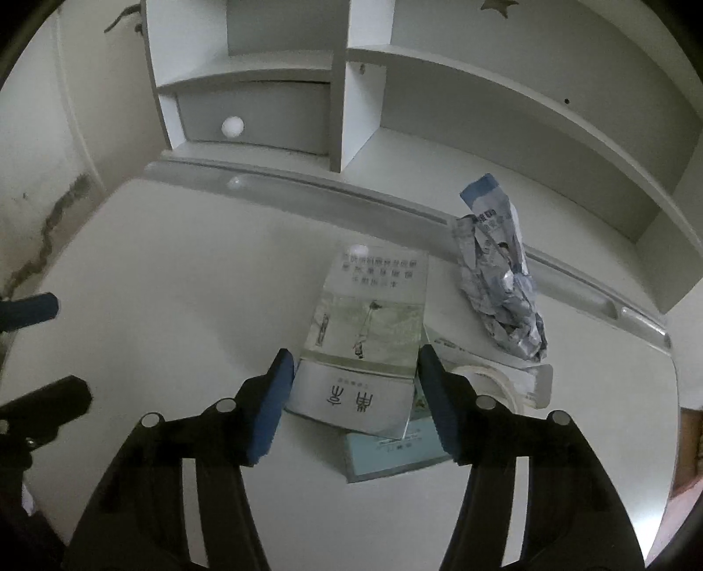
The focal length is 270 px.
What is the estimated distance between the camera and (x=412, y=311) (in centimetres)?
12.9

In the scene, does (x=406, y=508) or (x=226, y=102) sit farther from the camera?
(x=226, y=102)

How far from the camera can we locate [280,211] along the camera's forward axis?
21.3 centimetres

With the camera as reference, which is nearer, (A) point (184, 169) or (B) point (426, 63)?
(B) point (426, 63)

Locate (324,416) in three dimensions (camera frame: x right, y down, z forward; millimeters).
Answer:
(-13, 59, 110)

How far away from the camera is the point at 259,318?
0.159m

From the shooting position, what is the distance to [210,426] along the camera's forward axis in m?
0.065

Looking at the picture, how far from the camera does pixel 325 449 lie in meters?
0.119

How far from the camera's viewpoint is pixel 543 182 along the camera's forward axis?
0.289 m

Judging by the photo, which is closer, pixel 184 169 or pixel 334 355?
pixel 334 355

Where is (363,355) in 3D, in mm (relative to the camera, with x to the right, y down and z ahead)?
(4, 33, 121)

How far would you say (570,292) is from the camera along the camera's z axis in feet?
0.615

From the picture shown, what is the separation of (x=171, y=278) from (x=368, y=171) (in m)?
0.204

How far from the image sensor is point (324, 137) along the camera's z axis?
0.238 meters

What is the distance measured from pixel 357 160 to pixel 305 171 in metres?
0.058

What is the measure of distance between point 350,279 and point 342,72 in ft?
0.543

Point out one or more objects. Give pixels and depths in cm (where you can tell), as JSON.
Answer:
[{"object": "pale green book", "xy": [395, 452]}, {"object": "folded printed booklet", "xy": [369, 333], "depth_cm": 12.6}, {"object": "crumpled blue-and-white wrapper", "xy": [501, 281], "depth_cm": 14.2}, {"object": "raised rail", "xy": [351, 188], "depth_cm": 23.3}, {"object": "white desk", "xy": [175, 286], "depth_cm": 16.6}]

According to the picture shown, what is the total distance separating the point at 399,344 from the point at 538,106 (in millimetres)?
195
